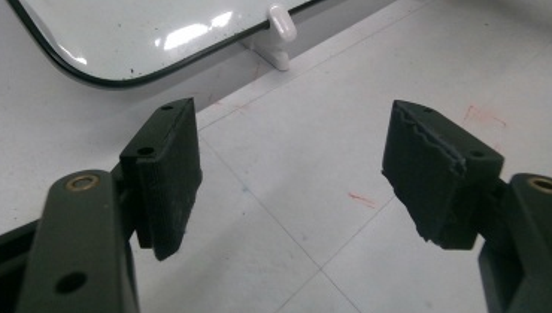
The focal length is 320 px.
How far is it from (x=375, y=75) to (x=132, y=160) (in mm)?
182

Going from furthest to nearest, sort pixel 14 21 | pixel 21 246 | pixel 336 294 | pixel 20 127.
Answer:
pixel 14 21
pixel 20 127
pixel 336 294
pixel 21 246

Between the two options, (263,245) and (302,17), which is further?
(302,17)

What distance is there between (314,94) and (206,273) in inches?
4.77

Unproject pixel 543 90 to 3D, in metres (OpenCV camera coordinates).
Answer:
(0.194, -0.048, 0.234)

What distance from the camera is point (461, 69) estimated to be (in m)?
0.235

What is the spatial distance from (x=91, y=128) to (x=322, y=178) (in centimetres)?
12.2

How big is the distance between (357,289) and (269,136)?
0.286ft

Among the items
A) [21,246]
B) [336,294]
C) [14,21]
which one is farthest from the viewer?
[14,21]

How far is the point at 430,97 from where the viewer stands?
21.2 centimetres

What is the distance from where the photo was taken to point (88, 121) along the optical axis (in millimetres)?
167

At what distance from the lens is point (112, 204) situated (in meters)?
0.068

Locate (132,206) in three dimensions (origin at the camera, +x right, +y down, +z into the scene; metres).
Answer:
(-0.035, 0.012, 0.079)

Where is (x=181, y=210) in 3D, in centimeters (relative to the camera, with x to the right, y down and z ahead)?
(-2.6, 1.5, 8.8)

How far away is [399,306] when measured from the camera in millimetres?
136

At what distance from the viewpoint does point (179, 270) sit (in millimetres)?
132

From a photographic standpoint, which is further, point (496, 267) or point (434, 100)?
point (434, 100)

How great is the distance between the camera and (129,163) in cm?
7.7

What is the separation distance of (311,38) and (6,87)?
187 millimetres

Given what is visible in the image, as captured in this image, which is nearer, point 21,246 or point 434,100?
point 21,246

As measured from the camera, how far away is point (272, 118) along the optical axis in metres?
0.185

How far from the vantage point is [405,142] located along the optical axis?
0.099m

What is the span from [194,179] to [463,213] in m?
0.077
